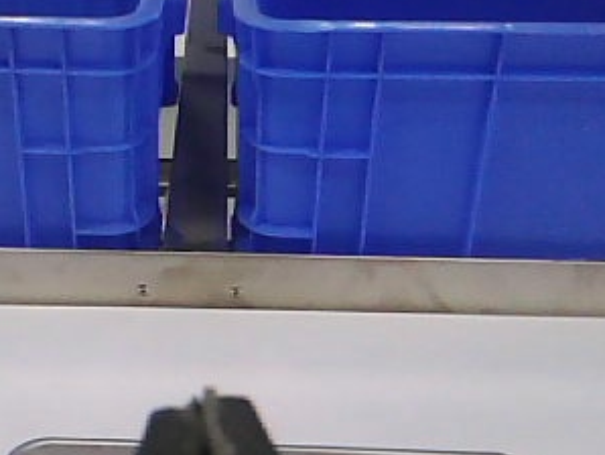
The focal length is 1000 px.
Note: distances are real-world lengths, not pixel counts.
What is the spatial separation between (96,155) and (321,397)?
188 millimetres

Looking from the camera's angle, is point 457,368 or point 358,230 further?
point 358,230

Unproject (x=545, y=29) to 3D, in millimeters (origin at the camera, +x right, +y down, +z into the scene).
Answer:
(127, -105, 549)

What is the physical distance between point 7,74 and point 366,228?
0.751 feet

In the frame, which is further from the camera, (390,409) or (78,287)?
(78,287)

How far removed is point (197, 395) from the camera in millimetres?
517

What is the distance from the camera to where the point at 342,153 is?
579mm

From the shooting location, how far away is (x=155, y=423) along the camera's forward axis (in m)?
0.10

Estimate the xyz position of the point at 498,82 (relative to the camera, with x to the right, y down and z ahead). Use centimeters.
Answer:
(10.6, -7.9, 56.1)

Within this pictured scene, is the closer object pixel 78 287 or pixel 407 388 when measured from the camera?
pixel 407 388

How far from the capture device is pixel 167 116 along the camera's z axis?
78.2cm

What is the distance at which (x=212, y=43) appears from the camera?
3.061 feet

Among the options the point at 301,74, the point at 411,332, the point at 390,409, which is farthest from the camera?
the point at 411,332

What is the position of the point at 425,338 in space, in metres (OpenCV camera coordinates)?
(0.070, 0.063, 0.590)

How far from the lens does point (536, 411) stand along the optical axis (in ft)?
1.73

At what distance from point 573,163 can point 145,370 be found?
0.27m

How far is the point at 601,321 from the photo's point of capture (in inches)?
24.44

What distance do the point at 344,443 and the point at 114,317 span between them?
17.3 centimetres

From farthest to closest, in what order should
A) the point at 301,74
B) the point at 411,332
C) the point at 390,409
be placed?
the point at 411,332
the point at 301,74
the point at 390,409

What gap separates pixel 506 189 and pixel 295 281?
0.438 ft

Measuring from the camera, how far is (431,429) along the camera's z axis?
50.4 centimetres

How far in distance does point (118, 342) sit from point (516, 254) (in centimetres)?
24.4

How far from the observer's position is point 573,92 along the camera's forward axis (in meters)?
0.57
